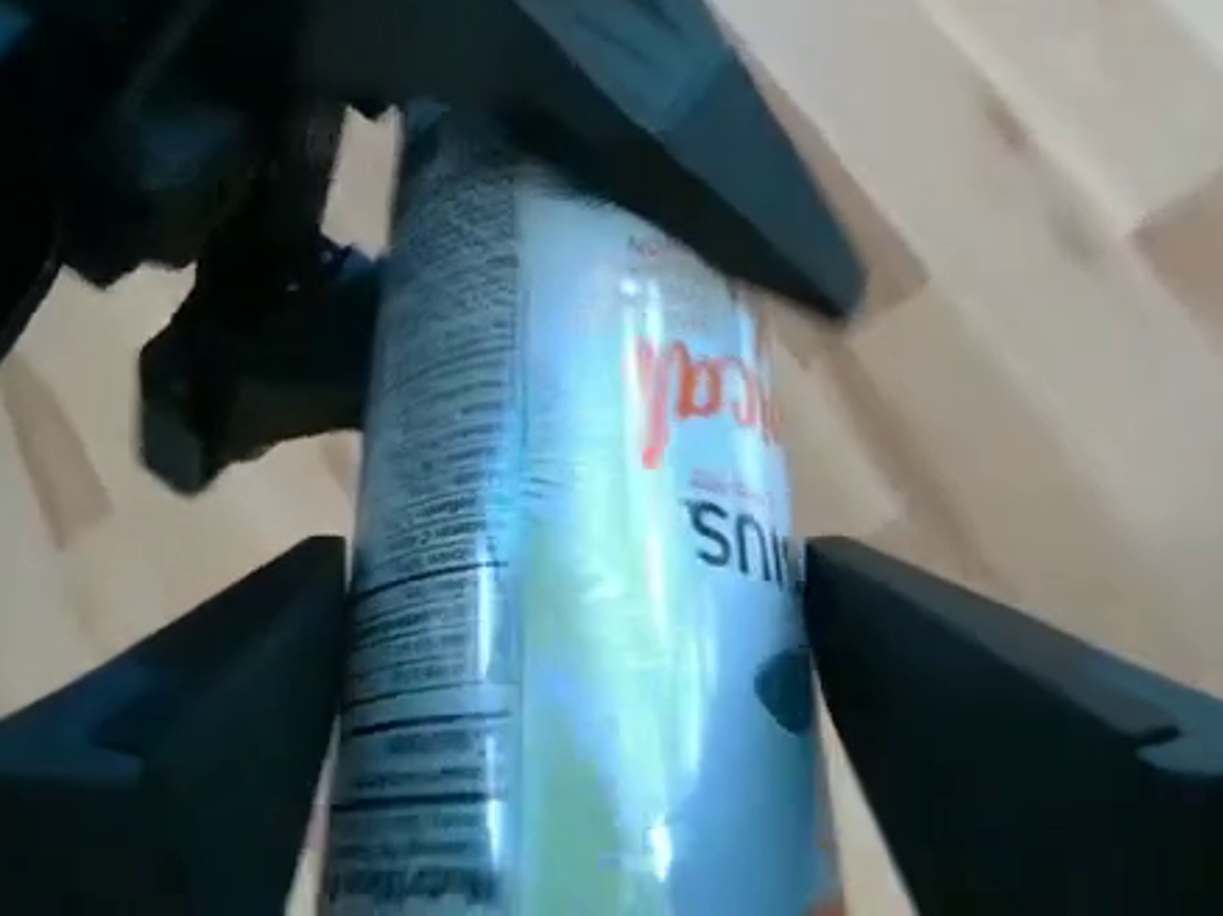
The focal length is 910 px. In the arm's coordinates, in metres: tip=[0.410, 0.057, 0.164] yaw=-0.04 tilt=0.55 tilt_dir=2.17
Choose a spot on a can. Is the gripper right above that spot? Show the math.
Can: pixel (576, 730)
Spot straight below the gripper: (587, 568)
Offset right in the picture ≈ 0.006 m
Offset up in the picture ≈ -0.013 m
Picture right, in the arm's axes = (cos(yaw), sin(yaw)) = (cos(-0.04), sin(-0.04)) = (0.999, -0.040)
Picture up, in the arm's axes = (-sin(yaw), cos(yaw)) = (0.040, 0.999)
Move = offset right × picture right + offset up × picture up = 0.006 × (0.999, -0.040) + (-0.013) × (0.040, 0.999) = (0.005, -0.013) m
Goal = tip + move = (0.410, 0.057) + (0.005, -0.013) = (0.415, 0.044) m
Length of the move = √(0.005² + (-0.013)²) = 0.014 m
Lined up (within 0.02 m)? 0.014 < 0.02, so yes
